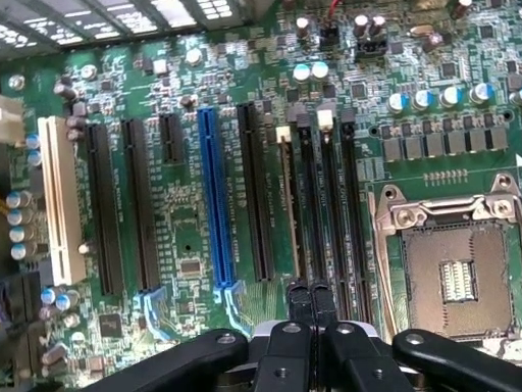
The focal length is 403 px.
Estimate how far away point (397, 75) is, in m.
0.203
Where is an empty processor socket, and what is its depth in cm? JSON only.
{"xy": [457, 277], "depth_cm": 19.9}
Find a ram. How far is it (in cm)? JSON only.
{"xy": [288, 212], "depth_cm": 20.6}
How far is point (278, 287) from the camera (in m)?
0.207
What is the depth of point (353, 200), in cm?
19.7
